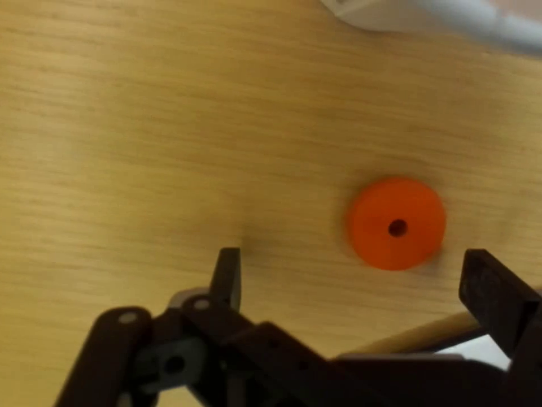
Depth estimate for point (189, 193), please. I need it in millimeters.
161
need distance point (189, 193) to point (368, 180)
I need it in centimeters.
6.9
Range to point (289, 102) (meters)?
0.151
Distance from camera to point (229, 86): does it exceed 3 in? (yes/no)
yes
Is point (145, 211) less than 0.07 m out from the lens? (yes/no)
no
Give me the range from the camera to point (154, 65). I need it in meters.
0.148
